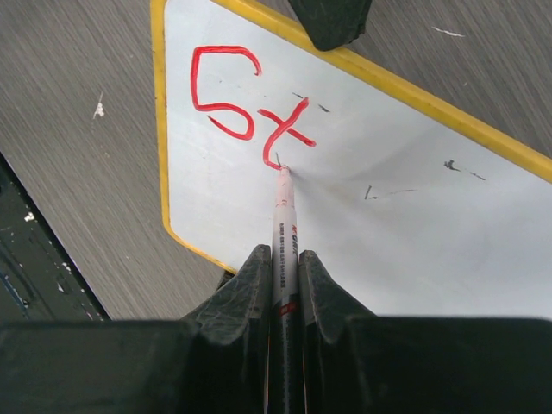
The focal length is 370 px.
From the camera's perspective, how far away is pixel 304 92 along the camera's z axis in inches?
5.58

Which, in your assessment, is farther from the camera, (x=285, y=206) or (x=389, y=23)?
(x=389, y=23)

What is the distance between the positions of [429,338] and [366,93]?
11.2 centimetres

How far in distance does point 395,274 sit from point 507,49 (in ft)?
0.685

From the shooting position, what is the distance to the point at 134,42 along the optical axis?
31.7 cm

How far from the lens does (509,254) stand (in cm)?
15.4

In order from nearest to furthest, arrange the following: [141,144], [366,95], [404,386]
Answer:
1. [404,386]
2. [366,95]
3. [141,144]

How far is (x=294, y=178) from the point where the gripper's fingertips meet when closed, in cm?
4.7

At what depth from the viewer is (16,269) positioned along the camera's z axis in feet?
1.149

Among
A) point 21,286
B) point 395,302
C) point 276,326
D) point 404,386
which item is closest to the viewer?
point 404,386

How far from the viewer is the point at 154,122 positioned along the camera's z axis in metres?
0.321

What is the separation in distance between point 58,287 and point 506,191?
36.5 centimetres

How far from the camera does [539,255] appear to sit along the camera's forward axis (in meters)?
0.147

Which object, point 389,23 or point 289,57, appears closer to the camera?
point 289,57

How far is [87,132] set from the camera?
0.330m

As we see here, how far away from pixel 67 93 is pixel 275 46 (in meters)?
0.268

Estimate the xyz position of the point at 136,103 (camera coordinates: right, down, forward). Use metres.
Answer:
(-0.117, -0.088, 0.322)

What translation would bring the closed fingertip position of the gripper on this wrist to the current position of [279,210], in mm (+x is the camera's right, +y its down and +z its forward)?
(-3, -19, 6)

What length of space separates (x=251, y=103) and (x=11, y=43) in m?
0.295

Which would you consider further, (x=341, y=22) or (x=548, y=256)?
(x=548, y=256)

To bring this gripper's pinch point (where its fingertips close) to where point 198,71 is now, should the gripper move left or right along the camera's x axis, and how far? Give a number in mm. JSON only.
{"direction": "left", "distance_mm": 36}

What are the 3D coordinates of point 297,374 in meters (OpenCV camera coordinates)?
(0.006, 0.045, 0.098)

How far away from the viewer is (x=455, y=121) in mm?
121

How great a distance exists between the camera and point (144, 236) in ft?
1.091

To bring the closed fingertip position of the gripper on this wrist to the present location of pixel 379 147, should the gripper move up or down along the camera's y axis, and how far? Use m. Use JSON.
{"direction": "up", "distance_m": 0.043}

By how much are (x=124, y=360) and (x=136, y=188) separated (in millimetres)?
317

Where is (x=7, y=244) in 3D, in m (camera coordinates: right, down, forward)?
(-0.245, 0.034, 0.349)
